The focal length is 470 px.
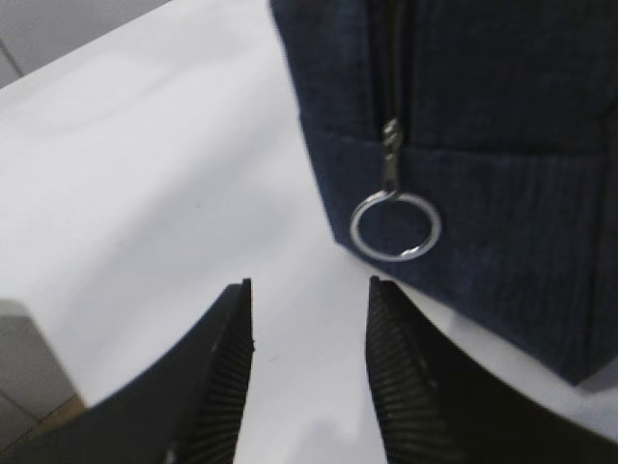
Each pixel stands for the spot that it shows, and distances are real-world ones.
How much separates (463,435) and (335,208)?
0.454ft

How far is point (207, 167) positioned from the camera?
1.124 feet

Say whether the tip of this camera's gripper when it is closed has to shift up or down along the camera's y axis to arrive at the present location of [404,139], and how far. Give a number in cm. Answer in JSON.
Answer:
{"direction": "up", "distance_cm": 4.9}

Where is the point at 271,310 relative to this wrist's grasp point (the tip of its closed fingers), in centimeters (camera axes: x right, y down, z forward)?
(-1.8, 2.1, 10.6)

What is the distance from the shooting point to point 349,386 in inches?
7.42

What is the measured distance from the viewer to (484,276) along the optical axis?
0.167m

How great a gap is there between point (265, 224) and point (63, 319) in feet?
0.394

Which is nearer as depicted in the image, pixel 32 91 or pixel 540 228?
pixel 540 228

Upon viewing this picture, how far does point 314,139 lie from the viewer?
6.76 inches

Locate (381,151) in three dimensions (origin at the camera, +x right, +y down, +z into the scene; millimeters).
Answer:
(23, -21, 155)

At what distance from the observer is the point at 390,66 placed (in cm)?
13.4

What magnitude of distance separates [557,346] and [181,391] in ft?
0.455

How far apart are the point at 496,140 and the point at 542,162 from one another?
14mm

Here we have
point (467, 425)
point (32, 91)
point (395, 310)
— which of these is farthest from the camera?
point (32, 91)

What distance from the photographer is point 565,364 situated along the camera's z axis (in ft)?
0.546

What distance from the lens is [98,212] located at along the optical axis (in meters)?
0.334

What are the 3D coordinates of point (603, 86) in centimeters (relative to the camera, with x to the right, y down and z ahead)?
(6.8, -3.0, 11.1)

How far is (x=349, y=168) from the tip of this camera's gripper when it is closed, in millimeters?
66

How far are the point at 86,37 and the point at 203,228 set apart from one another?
762 millimetres

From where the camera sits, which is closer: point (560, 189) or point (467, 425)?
point (467, 425)

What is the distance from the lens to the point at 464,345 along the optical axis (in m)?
0.197

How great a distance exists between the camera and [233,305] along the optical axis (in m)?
0.101

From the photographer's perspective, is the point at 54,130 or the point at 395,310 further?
the point at 54,130

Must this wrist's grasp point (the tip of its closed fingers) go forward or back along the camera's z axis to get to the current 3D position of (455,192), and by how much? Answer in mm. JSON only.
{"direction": "forward", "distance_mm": 32}

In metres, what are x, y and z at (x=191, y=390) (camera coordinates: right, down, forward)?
(-0.018, 0.027, 0.074)

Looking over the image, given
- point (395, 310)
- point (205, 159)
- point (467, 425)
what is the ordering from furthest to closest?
point (205, 159) → point (395, 310) → point (467, 425)

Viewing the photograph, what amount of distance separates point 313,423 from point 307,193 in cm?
14.1
